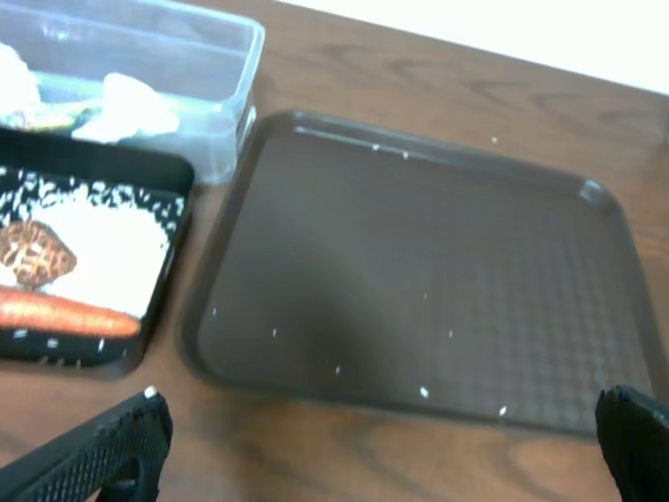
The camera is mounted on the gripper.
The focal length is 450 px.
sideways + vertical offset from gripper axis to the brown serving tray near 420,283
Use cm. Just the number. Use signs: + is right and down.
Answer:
[+3, +13]
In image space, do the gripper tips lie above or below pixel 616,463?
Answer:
above
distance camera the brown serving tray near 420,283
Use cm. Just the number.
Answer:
40
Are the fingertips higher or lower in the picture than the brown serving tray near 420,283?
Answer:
lower
